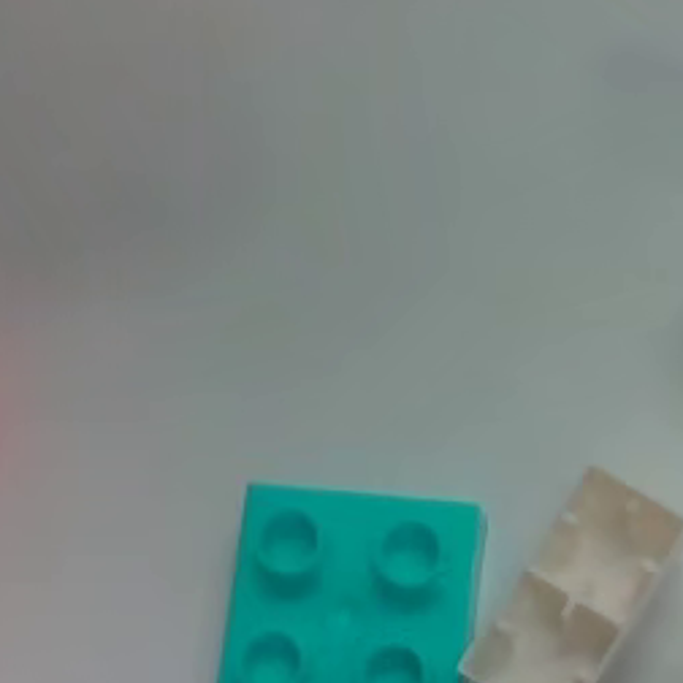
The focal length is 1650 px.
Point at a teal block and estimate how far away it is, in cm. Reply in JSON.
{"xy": [353, 589], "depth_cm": 20.7}
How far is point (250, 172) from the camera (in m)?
0.23
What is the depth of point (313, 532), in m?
0.21
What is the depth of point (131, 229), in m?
0.23
